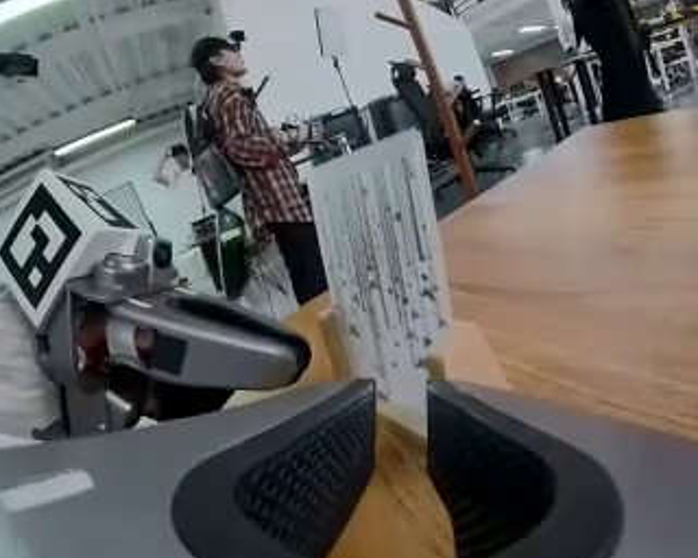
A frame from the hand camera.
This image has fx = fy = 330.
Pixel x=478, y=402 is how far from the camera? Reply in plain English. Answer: Somewhere near 0.090 meters.
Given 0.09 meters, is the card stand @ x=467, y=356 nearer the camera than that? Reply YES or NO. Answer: NO
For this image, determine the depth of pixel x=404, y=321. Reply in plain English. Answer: I'd say 0.150 meters.
